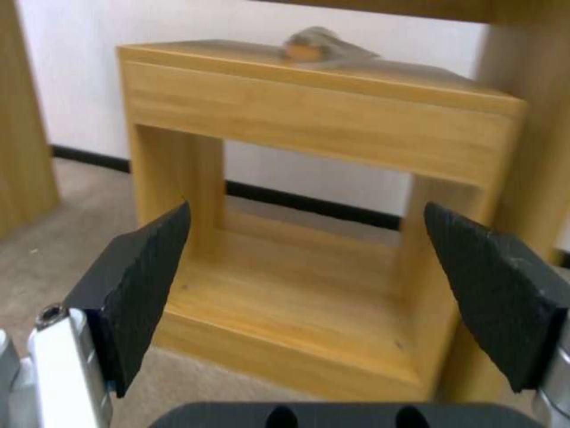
Point to the open shelf, then give the depth in cm.
=> (309, 296), 69.1 cm
From where this photo was taken, how far away is point (85, 339)? (Unit: cm) Answer in a sentence.
=> That's 6.7 cm.
Straight-line distance, point (508, 32) to point (197, 80)? (Unit: cm) Tell me briefly.
=> Around 55.8 cm, point to point.
